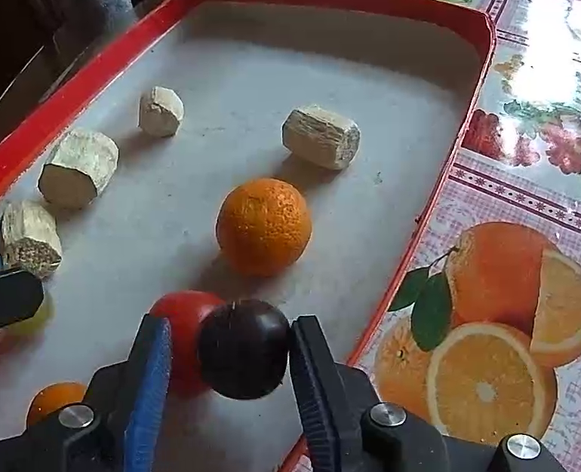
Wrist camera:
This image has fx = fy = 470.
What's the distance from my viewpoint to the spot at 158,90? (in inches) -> 8.6 in
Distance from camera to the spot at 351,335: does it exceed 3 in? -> Yes
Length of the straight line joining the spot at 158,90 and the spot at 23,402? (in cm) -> 15.9 cm
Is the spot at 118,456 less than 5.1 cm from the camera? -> No
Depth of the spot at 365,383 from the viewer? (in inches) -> 3.8 in
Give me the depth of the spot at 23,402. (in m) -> 0.154 m
